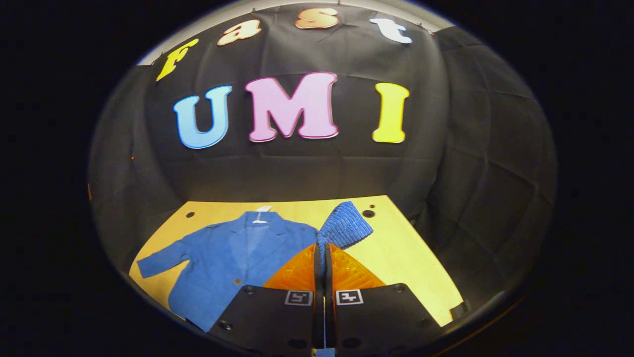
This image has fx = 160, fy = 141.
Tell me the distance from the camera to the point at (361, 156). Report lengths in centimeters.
63.8 cm

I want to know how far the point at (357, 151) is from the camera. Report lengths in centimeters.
62.6 cm

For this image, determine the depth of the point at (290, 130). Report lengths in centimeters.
57.2 cm

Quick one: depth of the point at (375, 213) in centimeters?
61.8 cm

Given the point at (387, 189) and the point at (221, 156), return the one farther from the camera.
the point at (387, 189)

